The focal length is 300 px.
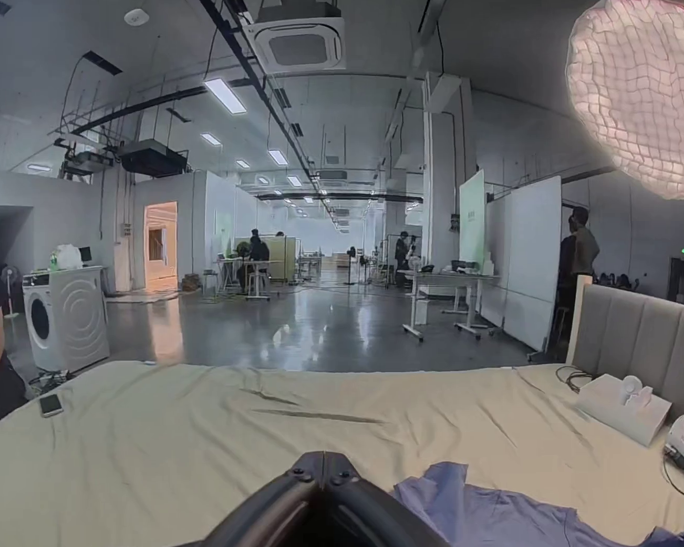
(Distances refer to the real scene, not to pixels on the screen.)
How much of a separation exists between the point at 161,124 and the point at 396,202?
20.095ft

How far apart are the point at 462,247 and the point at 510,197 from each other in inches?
50.29

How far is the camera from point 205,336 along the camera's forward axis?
10.341ft

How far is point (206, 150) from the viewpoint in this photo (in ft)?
23.23

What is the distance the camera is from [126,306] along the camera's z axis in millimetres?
4741

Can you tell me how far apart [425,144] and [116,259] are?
7.73 m

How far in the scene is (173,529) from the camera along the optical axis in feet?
0.92

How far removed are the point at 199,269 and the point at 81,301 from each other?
200.70 inches

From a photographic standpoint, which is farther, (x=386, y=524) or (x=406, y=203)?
(x=406, y=203)

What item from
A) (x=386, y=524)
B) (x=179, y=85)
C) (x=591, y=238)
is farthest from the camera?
(x=179, y=85)

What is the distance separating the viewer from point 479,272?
11.953ft

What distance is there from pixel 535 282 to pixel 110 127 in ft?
27.77

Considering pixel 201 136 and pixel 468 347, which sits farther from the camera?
pixel 201 136

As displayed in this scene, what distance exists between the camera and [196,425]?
1.915 ft

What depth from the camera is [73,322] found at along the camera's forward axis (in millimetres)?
1746

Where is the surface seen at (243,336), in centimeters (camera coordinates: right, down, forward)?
(-113.0, 69.7, 323.5)

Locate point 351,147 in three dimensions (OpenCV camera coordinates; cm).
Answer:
(26.1, -348.4, 781.6)

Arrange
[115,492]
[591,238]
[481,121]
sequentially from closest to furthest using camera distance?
[115,492] → [591,238] → [481,121]

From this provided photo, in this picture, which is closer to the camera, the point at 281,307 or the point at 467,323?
the point at 467,323

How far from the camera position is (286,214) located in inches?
296.43

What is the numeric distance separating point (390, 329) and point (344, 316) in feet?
2.99

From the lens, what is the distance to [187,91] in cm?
403.5

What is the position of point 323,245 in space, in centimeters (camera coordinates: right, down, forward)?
(-45.3, -69.7, 732.8)
